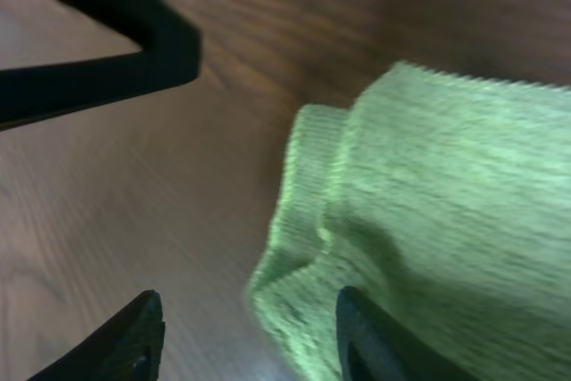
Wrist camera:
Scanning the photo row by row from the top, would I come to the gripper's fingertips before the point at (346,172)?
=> nope
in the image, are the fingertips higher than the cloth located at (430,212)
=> nope
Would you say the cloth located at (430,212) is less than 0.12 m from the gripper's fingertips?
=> yep
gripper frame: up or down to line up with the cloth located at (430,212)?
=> up
